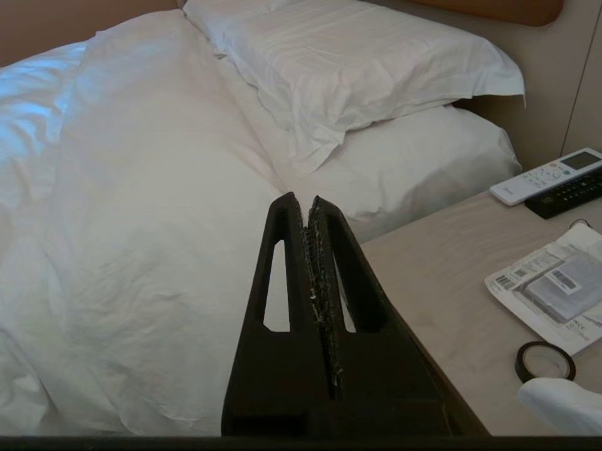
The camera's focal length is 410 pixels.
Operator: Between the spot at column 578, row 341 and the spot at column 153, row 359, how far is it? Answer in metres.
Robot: Around 0.559 m.
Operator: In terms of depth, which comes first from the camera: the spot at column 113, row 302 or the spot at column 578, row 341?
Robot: The spot at column 578, row 341.
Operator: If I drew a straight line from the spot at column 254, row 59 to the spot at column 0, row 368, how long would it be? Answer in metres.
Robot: Around 0.842 m.
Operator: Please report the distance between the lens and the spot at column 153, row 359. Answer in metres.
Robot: Around 0.598 m.
